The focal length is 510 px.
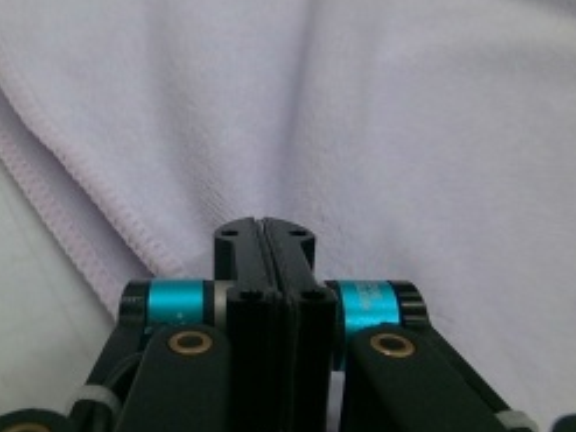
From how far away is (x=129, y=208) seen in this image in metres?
0.123

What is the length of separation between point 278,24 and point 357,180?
8.1cm

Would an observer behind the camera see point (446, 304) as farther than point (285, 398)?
Yes

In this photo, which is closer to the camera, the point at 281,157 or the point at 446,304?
the point at 446,304

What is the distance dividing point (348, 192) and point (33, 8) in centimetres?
12.3

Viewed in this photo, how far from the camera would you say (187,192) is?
135 millimetres

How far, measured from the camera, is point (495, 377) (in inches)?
5.14

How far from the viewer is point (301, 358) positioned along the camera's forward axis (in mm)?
79

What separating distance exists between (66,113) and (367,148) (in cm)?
10.0

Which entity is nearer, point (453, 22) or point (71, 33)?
point (71, 33)

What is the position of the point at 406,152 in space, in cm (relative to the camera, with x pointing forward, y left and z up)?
(19.0, -4.1, 2.2)

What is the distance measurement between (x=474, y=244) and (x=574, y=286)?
3.5 centimetres

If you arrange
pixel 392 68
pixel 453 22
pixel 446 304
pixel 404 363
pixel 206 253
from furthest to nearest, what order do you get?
pixel 453 22
pixel 392 68
pixel 446 304
pixel 206 253
pixel 404 363

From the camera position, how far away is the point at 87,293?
0.378ft

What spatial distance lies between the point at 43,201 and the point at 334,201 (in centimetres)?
8.4

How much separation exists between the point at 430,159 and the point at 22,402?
154 mm

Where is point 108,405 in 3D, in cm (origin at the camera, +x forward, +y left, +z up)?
(6.2, 2.3, -2.5)

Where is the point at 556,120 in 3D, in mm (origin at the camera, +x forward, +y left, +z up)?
(240, -114, 41)

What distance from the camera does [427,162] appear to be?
0.191 m

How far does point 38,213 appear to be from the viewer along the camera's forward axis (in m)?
0.123

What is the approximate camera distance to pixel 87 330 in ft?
0.360

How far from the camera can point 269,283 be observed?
86 mm

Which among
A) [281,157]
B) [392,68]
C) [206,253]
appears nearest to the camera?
[206,253]
